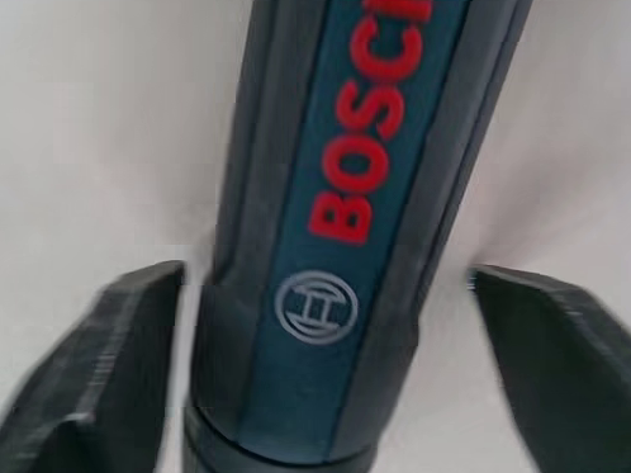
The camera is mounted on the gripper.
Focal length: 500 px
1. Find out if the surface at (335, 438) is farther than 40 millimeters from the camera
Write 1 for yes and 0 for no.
1
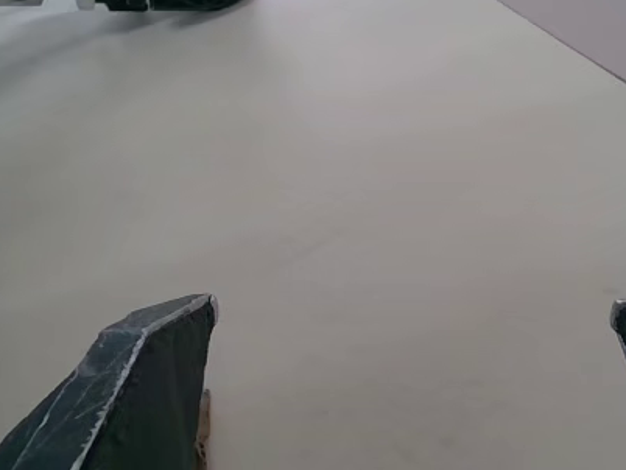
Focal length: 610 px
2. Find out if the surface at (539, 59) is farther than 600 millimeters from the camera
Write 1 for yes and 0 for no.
0
